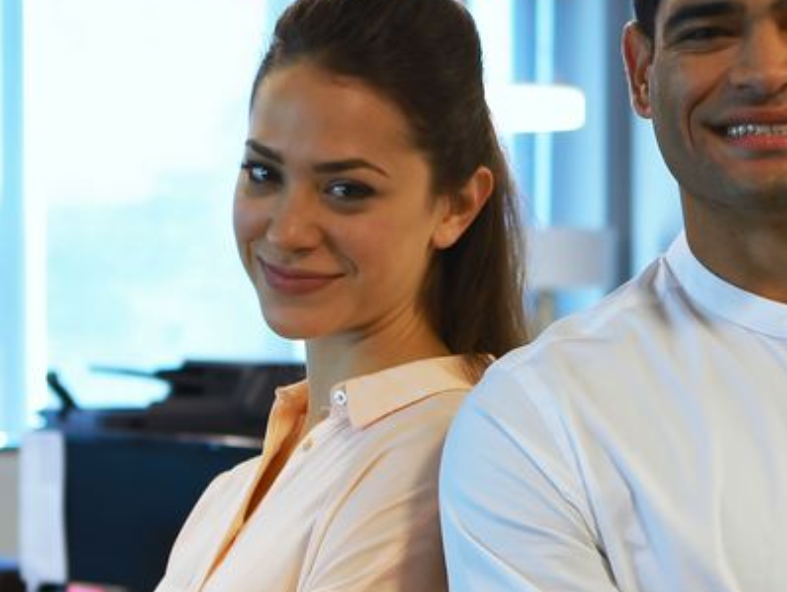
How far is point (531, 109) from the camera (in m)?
7.574
